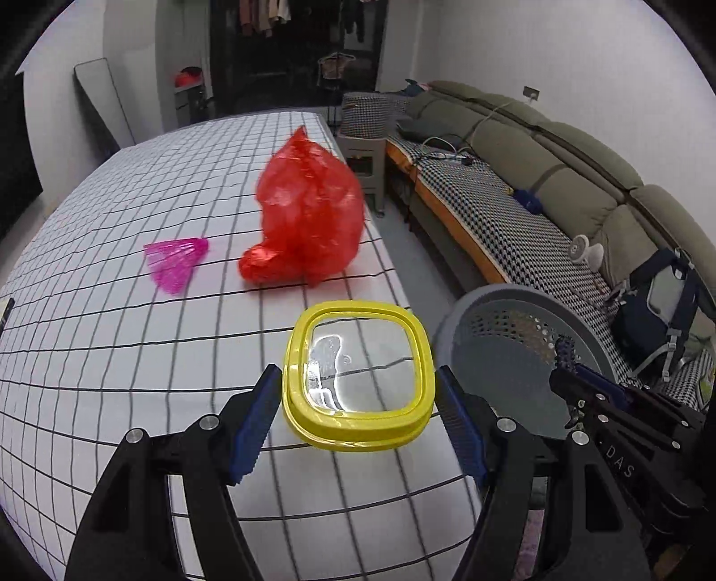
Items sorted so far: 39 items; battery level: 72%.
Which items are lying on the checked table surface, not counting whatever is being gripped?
A red plastic bag and a pink mesh-like item
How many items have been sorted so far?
39 items have been sorted so far.
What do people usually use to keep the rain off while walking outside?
An umbrella
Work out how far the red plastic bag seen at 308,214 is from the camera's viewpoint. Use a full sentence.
Along the camera's viewing axis, the red plastic bag seen at 308,214 is 7.3 inches out.
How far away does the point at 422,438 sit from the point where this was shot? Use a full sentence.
The image puts the point at 422,438 at a depth of 6.3 inches.
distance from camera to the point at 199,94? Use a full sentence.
Relative to the camera, the point at 199,94 sits at a depth of 82.4 inches.
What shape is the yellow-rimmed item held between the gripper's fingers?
A rounded square
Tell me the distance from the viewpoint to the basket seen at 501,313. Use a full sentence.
The image puts the basket seen at 501,313 at a depth of 12.9 inches.
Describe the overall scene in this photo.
A black two-fingered gripper holds a clear item with a yellow rim above a white table with a dark grid pattern. A red plastic bag and a pink item lie on the table. To the right are a grey basket and a long sofa with a backpack on it, and clothes hang in the background.
